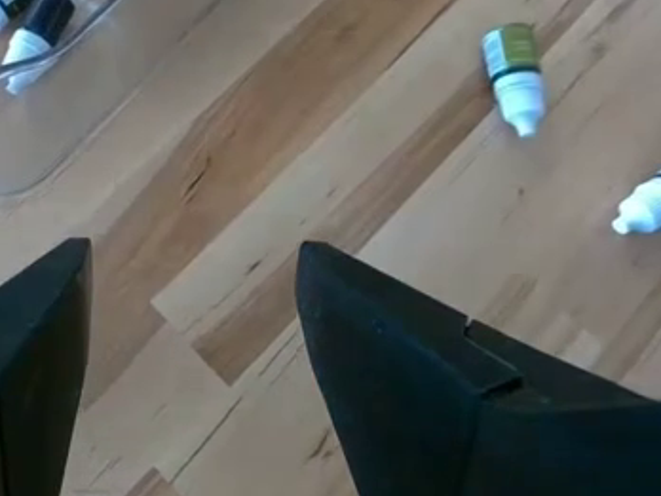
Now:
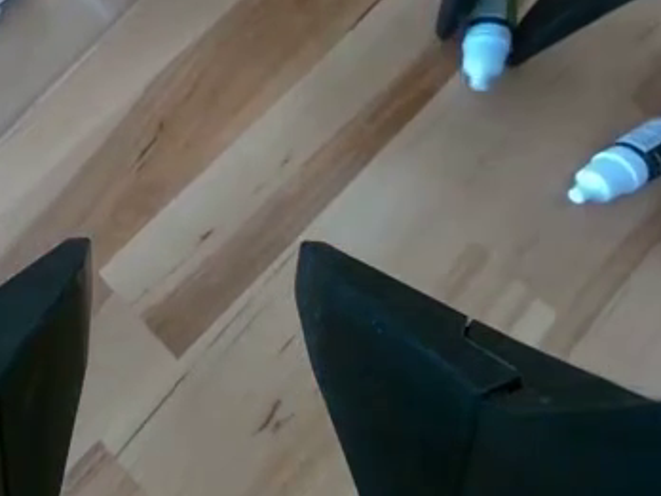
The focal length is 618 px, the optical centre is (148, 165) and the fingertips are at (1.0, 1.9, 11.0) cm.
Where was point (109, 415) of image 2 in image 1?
[164, 442]
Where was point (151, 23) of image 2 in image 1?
[194, 64]
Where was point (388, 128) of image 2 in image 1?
[427, 163]
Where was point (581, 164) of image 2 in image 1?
[623, 195]
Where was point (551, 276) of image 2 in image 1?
[598, 306]
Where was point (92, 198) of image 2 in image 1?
[143, 231]
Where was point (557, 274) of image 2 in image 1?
[603, 304]
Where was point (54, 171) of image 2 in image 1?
[106, 206]
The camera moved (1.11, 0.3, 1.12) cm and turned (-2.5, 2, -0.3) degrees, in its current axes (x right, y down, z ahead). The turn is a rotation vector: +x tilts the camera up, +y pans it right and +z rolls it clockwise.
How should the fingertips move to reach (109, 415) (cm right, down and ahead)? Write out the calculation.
Same point in image 1: (164, 442)
Lens distortion: small
Without the rotation = (164, 442) rotated by (2.5, -2, 0.3) degrees = (141, 410)
Parallax in x = 141 − 109 = 32 px
Pixels from centre = 141 − 148 = -7 px
Depth = (focal length × move right − pixels from centre × move ahead) ÷ parallax = (618 × 1.11 − (-7) × 1.12) ÷ 32 = (685.98 − (-7.84)) ÷ 32 = 693.82 ÷ 32 = 21.7 cm
Right of the camera = (x − centre x) × depth ÷ focal length = (109 − 148) × 21.7 ÷ 618 = -1.4 cm
Down from the camera = (y − centre y) × depth ÷ focal length = (415 − 165) × 21.7 ÷ 618 = 8.8 cm
From the fingertips = (right, down, depth) − fingertips = (-1.4, 8.8, 21.7) − (1.0, 1.9, 11.0) = (-2.4, 6.9, 10.7) cm
Between the fingers? no
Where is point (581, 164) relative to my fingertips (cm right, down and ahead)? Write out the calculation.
Same point in image 1: (623, 195)
Lens distortion: small
Without the rotation = (623, 195) rotated by (2.5, -2, 0.3) degrees = (589, 170)
Parallax in x = 589 − 581 = 8 px, too small to triangulate
Depth ≈ 25.2 cm
Right of the camera ≈ 17.9 cm
Down from the camera ≈ -0.1 cm
From the fingertips = (right, down, depth) − fingertips = (17.9, -0.1, 25.2) − (1.0, 1.9, 11.0) = (16.9, -2.0, 14.2) cm
Between the fingers? no
